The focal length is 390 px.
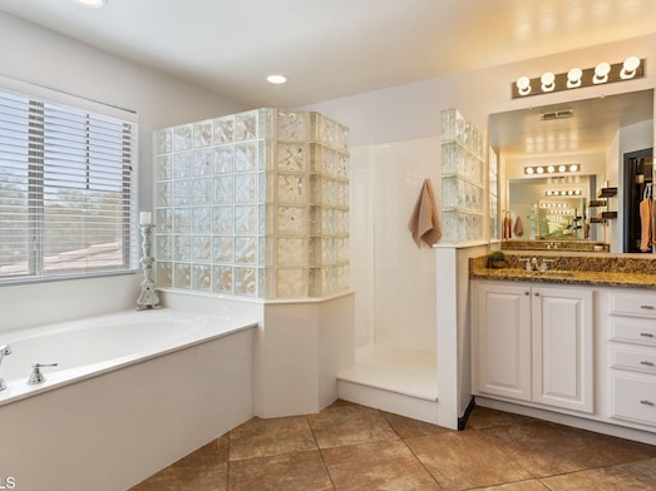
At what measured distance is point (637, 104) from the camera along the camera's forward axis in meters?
2.54

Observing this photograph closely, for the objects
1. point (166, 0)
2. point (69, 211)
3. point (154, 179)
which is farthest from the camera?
point (154, 179)

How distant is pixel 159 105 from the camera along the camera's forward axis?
3.10m

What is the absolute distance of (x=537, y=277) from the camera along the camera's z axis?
7.74ft

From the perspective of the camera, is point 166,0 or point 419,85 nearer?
point 166,0

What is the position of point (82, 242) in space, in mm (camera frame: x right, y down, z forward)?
(-1688, -23, 2646)

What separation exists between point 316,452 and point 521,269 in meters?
1.86

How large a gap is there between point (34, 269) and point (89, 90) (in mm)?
1257

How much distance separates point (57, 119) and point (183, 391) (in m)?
1.93

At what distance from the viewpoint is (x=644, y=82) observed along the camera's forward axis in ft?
8.23

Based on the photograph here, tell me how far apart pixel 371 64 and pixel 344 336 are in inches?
81.4

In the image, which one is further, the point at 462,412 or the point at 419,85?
the point at 419,85

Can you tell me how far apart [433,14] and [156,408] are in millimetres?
2647

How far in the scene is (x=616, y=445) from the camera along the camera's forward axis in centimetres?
216

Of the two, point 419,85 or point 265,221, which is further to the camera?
point 419,85

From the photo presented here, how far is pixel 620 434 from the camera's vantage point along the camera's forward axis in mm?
2231

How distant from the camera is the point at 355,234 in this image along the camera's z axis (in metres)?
3.79

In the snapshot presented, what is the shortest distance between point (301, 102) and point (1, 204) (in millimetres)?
2571

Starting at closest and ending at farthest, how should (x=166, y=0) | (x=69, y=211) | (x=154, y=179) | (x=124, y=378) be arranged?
(x=124, y=378) < (x=166, y=0) < (x=69, y=211) < (x=154, y=179)

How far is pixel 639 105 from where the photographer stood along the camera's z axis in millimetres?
2541

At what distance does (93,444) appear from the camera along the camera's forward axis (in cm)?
166

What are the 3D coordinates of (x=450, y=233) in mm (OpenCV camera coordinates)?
(752, -74, 2366)

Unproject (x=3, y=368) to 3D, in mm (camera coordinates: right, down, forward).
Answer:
(-1765, 670, 2102)
